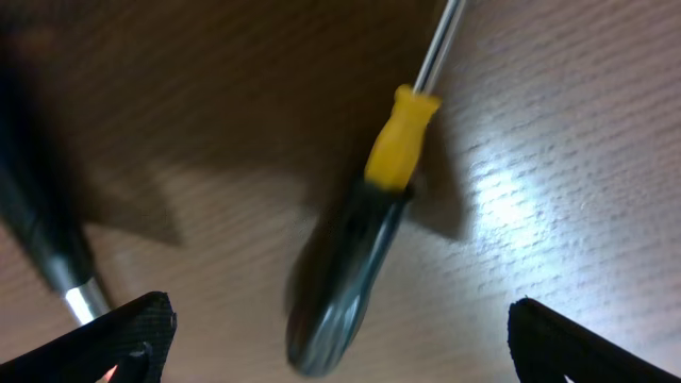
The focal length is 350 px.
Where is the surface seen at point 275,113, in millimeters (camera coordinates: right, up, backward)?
(-18, 21, -93)

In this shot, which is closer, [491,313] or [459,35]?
[459,35]

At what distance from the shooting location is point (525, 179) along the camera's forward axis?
4.03 inches

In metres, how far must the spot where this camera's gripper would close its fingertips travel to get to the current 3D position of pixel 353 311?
0.008

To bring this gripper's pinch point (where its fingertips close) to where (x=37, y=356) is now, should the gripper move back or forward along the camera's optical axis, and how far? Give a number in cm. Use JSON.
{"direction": "back", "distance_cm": 3.6}

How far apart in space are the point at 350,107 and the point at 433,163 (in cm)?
2.9

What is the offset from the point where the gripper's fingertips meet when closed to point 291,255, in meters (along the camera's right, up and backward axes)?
(-0.017, 0.012, -0.022)

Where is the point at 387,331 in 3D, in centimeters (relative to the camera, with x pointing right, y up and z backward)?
(1.8, -5.4, -13.5)

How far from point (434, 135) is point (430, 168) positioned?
0.033 ft

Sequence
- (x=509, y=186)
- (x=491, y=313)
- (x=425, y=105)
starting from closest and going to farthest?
(x=425, y=105) < (x=509, y=186) < (x=491, y=313)

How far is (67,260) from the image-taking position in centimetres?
10.7

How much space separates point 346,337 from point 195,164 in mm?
70

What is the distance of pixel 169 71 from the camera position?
0.088 m

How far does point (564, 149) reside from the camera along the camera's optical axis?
9.8 cm

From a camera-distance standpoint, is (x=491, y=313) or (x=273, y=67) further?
(x=491, y=313)

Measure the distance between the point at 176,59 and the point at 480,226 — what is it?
0.328ft

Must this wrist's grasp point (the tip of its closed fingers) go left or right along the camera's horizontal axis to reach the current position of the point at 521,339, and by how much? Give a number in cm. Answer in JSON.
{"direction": "right", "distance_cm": 4.7}

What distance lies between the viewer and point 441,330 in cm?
13.5

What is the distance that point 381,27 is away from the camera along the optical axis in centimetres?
8.2

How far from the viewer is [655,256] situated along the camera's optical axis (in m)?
0.117

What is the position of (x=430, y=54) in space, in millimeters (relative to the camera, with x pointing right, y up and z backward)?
(21, 34, -84)

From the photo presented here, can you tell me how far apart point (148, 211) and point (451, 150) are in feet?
0.311

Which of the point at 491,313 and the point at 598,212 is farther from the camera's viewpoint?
the point at 491,313

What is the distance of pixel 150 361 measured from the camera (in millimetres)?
85

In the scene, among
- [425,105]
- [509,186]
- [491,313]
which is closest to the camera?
[425,105]

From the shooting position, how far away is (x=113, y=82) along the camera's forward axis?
0.089 m

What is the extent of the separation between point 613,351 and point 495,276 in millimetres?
56
